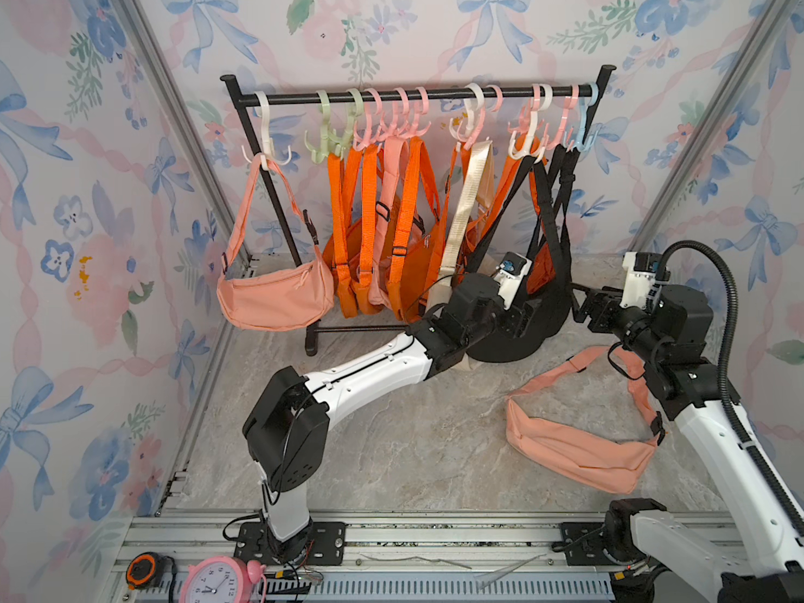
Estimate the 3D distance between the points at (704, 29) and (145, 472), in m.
1.426
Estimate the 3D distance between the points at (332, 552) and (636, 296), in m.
0.698
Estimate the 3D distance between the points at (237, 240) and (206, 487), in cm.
50.6
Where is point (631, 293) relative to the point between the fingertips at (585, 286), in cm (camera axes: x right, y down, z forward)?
3.2, 1.3, -10.1
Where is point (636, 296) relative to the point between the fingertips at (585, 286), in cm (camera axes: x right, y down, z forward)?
4.0, 2.0, -10.0
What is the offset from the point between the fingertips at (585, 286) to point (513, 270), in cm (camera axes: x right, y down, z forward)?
-15.6, -2.3, -9.1
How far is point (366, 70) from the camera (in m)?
0.868
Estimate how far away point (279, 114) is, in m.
0.935
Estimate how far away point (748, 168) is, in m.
0.844
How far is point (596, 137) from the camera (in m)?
0.968
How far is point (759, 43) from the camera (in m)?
0.786
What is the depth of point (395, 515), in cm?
81.2
